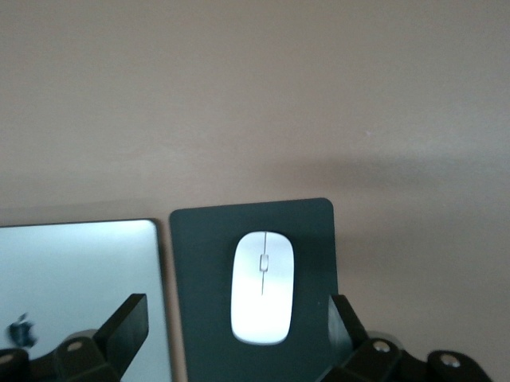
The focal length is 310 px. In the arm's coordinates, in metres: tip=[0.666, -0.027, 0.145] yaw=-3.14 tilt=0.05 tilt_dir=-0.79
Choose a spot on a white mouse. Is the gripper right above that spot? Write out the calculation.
White mouse: at (263, 278)
Going straight down, the gripper lands at: (251, 252)
Offset right in the image ≈ 0.011 m
Offset up in the image ≈ -0.024 m
Image right, in the arm's axes = (cos(yaw), sin(yaw)) = (cos(-3.14), sin(-3.14)) = (-1.000, -0.002)
Image up, in the arm's axes = (-sin(yaw), cos(yaw)) = (0.002, -1.000)
Move = offset right * image right + offset up * image up = 0.011 * (-1.000, -0.002) + (-0.024) * (0.002, -1.000) = (-0.011, 0.024) m
New position = tip + move = (0.666, -0.027) + (-0.011, 0.024) = (0.655, -0.003) m
Length of the move = sqrt((-0.011)^2 + 0.024^2) = 0.026 m
Lined up (within 0.02 m)? 0.026 >= 0.02, so no
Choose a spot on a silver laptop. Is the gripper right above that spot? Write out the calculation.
Silver laptop: at (79, 278)
Going straight down, the gripper lands at: (251, 252)
Offset right in the image ≈ -0.174 m
Offset up in the image ≈ -0.027 m
Image right, in the arm's axes = (cos(yaw), sin(yaw)) = (cos(-3.14), sin(-3.14)) = (-1.000, -0.002)
Image up, in the arm's axes = (-sin(yaw), cos(yaw)) = (0.002, -1.000)
Move = offset right * image right + offset up * image up = -0.174 * (-1.000, -0.002) + (-0.027) * (0.002, -1.000) = (0.174, 0.027) m
New position = tip + move = (0.666, -0.027) + (0.174, 0.027) = (0.840, 0.000) m
Length of the move = sqrt(0.174^2 + 0.027^2) = 0.176 m
Lined up (within 0.02 m)? 0.176 >= 0.02, so no
